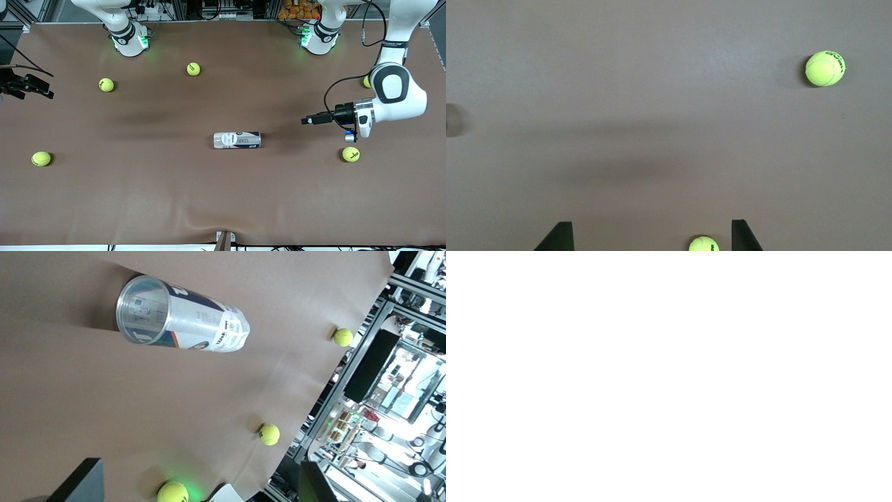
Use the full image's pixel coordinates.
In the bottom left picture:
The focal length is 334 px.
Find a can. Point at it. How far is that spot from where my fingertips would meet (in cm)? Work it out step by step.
Where the fingertips would meet: pixel (201, 479), depth ≈ 16.4 cm
Can: pixel (181, 315), depth ≈ 36.5 cm
Ahead = object depth - fingertip depth = 36.5 - 16.4 = 20.1 cm
Right of the fingertips ≈ -3.5 cm
Down from the fingertips ≈ -10.3 cm
Straight-line distance = √(ahead² + right² + down²) = √(20.1² + (-3.5)² + (-10.3)²) = 22.9 cm
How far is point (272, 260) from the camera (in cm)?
60.9
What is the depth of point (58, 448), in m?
0.415
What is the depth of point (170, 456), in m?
0.675
